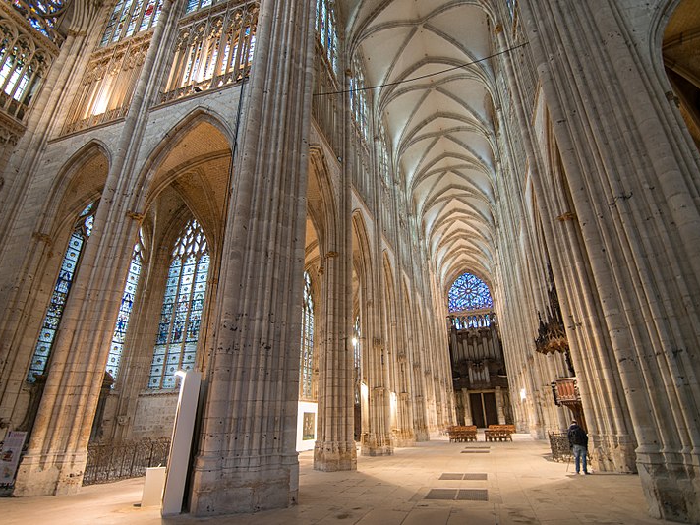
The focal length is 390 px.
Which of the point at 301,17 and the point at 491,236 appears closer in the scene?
the point at 301,17

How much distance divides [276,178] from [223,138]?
5852mm

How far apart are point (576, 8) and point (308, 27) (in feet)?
22.6

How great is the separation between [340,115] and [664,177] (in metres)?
11.8

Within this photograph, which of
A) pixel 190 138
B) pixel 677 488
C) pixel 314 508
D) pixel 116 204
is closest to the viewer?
pixel 677 488

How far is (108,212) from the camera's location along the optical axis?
10258mm

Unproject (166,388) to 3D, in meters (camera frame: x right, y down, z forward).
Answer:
(-7.83, 5.39, 16.49)

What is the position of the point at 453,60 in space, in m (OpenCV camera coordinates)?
(5.88, -11.47, 21.89)

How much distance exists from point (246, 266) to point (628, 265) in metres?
6.14

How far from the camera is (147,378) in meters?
16.8

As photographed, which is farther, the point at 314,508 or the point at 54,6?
the point at 54,6

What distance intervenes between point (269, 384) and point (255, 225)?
3028 millimetres

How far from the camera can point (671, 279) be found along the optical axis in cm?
505

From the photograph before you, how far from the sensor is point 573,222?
9351 mm

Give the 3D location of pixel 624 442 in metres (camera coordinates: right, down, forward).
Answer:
(5.41, 3.55, 7.61)

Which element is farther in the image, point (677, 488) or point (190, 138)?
point (190, 138)

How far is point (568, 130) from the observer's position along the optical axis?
22.7 feet

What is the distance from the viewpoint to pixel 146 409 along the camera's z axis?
1614 cm

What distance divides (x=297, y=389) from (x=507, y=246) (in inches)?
893

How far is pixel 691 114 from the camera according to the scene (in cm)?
1097

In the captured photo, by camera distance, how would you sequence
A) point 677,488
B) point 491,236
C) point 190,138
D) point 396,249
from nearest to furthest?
point 677,488 → point 190,138 → point 396,249 → point 491,236

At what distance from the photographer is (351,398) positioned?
36.8 ft

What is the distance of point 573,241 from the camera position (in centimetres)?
909
